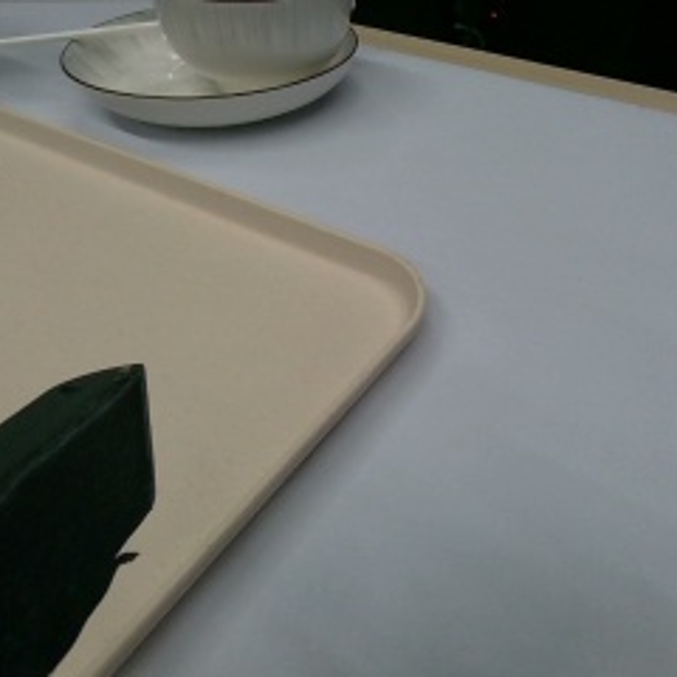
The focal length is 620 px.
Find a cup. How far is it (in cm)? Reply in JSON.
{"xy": [246, 40], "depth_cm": 32.9}
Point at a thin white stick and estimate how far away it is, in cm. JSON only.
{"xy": [86, 32], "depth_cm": 37.5}
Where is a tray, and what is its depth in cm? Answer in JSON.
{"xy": [15, 260], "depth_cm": 26.4}
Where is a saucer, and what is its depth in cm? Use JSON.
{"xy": [125, 66], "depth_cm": 39.2}
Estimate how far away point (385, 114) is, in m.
0.370
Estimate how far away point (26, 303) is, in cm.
24.4
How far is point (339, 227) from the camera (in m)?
0.285
